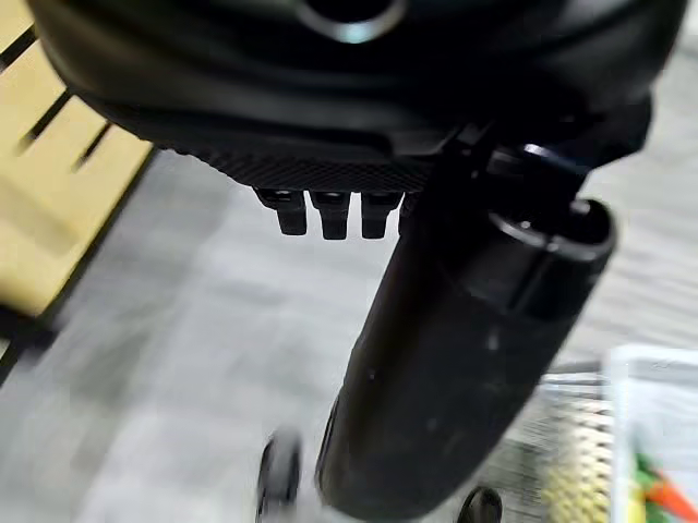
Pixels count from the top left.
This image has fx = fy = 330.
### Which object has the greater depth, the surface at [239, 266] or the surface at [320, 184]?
The surface at [239, 266].

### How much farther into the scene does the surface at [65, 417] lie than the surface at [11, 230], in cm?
11.2 cm.

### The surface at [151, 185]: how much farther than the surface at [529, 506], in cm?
15.2 cm.

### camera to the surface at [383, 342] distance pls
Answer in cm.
7.4 cm.

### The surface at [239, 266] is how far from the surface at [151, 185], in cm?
29.4 cm.

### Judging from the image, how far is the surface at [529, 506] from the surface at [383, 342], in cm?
75.7 cm.

